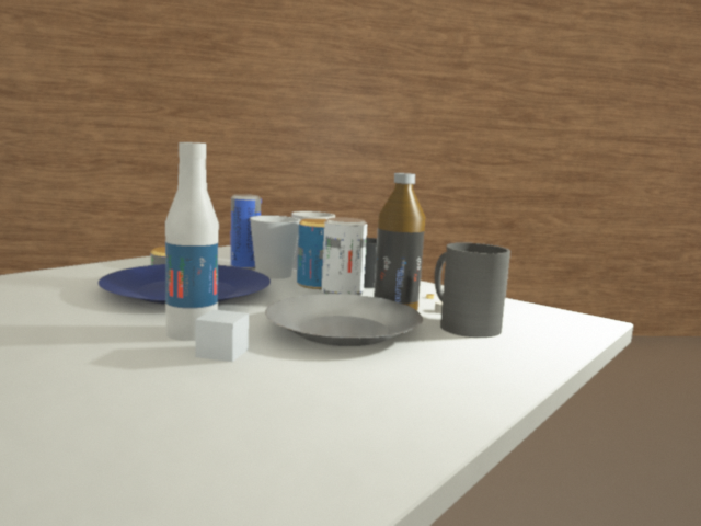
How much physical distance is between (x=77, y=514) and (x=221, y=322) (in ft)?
0.963

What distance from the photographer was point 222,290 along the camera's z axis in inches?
38.72

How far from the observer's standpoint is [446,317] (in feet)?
2.749

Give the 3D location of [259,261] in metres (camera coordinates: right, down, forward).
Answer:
(-0.158, -0.003, 1.098)

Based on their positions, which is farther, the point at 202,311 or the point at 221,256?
the point at 221,256

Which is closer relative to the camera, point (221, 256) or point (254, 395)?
point (254, 395)

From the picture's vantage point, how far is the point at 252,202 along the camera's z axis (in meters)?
1.140

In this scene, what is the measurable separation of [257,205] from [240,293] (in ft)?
0.807

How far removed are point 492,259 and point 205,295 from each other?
36.1 cm

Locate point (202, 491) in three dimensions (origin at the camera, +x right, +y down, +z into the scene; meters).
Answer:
(-0.103, 0.159, 0.442)

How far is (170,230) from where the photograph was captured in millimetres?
737

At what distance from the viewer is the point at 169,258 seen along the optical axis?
0.745 m

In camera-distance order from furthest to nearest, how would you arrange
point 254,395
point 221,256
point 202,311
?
point 221,256 > point 202,311 > point 254,395

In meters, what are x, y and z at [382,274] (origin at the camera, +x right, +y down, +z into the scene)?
(0.048, 0.017, 0.917)

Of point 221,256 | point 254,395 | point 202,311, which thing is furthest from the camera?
point 221,256

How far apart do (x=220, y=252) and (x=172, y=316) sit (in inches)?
22.46

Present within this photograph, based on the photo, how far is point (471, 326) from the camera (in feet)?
2.676

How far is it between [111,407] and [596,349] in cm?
57.7

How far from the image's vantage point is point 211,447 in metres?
0.504

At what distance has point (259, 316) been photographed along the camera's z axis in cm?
87.1

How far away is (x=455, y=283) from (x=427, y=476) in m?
0.381

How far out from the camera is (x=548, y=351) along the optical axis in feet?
2.549

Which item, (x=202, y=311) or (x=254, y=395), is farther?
(x=202, y=311)
